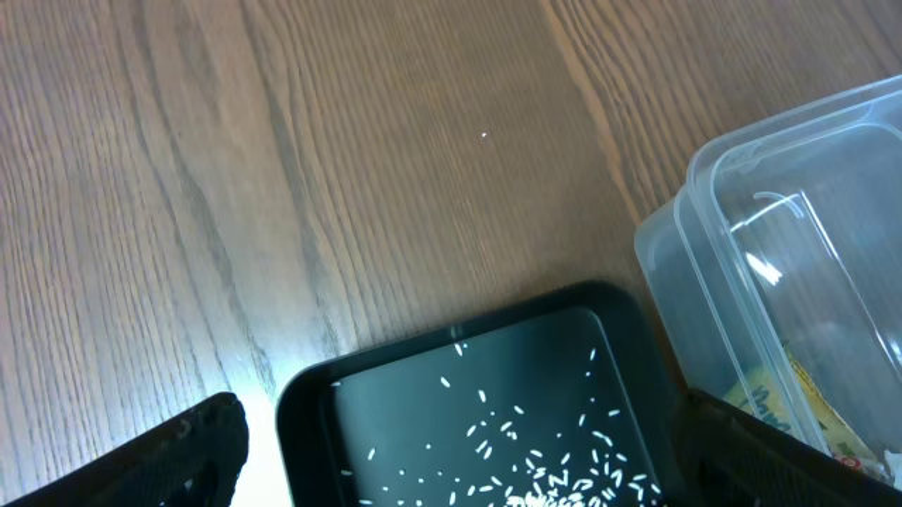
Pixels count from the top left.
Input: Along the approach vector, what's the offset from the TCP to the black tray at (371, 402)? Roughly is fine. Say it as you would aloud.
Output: twelve centimetres
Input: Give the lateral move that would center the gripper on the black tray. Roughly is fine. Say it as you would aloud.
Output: left by five centimetres
